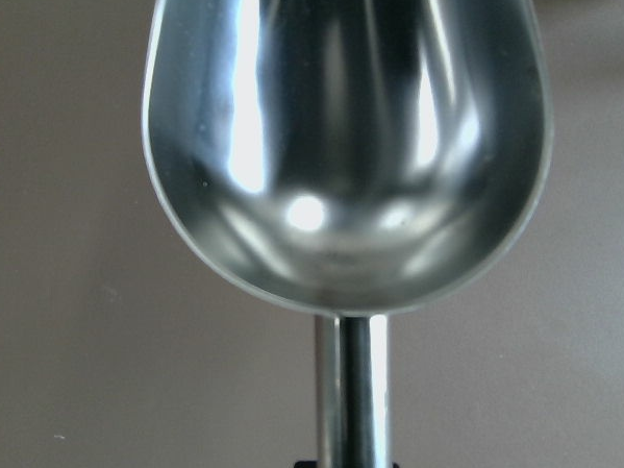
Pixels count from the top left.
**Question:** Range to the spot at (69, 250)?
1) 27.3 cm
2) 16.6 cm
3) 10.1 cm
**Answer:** 1

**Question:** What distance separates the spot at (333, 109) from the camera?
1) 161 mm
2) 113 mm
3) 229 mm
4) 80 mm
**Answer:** 1

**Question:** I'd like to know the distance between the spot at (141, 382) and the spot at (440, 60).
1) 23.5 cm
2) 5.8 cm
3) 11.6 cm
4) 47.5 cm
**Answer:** 1

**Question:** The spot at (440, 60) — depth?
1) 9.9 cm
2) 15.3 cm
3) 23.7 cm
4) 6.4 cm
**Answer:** 2

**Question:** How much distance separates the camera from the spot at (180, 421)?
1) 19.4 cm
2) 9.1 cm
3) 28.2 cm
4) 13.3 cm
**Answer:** 3

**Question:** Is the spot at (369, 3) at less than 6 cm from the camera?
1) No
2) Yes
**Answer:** 1

